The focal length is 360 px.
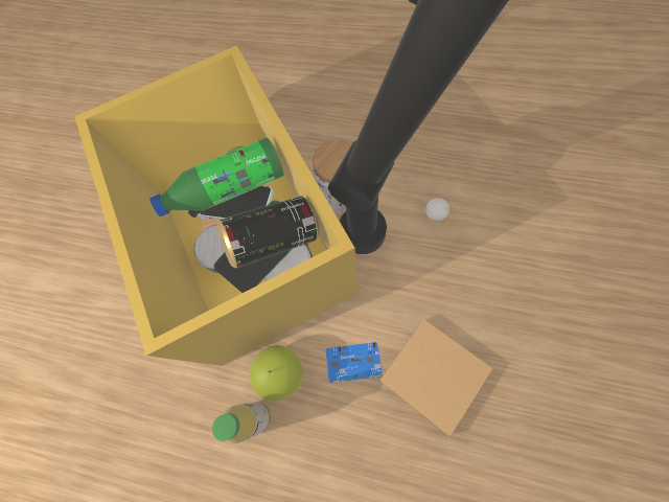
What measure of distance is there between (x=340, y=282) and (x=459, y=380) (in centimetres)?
23.5

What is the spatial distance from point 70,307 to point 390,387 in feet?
1.930

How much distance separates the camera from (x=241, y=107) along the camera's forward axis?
636 mm

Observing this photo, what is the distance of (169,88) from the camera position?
54.3 centimetres

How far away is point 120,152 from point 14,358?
41.2 centimetres

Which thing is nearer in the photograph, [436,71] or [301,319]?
[436,71]

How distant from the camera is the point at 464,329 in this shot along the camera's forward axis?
587mm

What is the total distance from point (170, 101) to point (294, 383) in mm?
472

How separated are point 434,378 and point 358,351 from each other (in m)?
0.124

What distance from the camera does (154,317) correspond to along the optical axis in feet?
1.393

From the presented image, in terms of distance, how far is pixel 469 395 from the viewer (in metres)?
0.533

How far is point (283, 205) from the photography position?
47.2 centimetres

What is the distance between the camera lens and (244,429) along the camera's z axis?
1.504 feet

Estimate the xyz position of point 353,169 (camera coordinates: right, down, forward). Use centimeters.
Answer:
(2.3, -9.7, 43.2)

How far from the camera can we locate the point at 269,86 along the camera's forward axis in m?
0.806

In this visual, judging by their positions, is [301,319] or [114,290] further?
[114,290]

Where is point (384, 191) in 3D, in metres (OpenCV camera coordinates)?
(0.095, -0.113, 0.689)

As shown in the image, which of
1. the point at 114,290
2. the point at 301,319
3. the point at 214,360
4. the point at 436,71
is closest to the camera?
the point at 436,71

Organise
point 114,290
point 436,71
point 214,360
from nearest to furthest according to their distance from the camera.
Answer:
point 436,71 < point 214,360 < point 114,290

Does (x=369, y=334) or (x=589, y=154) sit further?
(x=589, y=154)

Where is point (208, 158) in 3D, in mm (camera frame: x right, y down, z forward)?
(-246, -180, 701)

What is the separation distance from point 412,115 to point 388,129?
30 millimetres

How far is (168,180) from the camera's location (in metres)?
0.701
